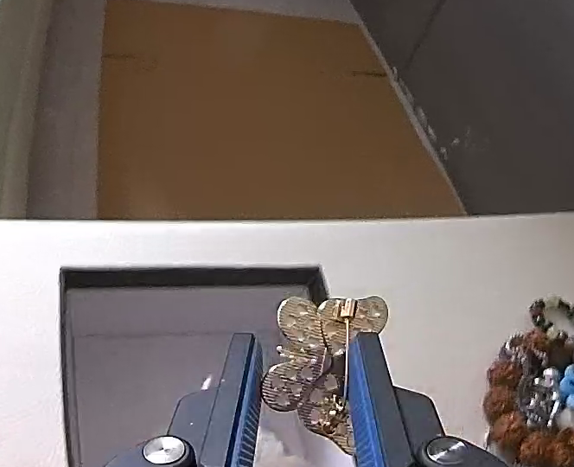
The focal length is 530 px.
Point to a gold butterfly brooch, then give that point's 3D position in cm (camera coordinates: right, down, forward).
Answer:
[328,362], at (1.1, 3.5, 14.1)

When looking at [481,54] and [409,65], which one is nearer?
[481,54]

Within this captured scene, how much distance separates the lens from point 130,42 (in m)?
1.054

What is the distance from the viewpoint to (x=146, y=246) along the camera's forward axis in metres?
0.266

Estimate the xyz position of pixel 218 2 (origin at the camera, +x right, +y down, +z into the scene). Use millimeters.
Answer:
(-176, -580, 1248)

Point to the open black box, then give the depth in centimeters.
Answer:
(194,292), 20.9 centimeters

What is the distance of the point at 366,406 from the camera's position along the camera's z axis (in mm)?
91

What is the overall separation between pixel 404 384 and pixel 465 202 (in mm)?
839

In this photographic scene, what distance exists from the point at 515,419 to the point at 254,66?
1.006 meters

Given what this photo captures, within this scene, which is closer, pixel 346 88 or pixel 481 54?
pixel 481 54

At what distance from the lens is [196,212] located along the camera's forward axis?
84.5cm

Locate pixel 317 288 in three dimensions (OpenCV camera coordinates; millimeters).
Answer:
(12, 22, 214)

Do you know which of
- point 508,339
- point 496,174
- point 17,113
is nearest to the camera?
point 508,339

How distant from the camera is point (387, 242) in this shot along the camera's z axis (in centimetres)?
31.5

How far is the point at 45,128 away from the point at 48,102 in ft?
0.234

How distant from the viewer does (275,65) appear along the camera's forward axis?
3.756 ft

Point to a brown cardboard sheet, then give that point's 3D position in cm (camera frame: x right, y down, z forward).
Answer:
(245, 111), at (-8.1, -23.6, 102.1)

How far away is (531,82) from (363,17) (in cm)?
66.7

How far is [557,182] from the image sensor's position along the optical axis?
31.90 inches

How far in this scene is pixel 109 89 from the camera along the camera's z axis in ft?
3.132

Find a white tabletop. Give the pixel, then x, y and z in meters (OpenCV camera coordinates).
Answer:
[470, 250], at (0.118, 0.012, 0.330)
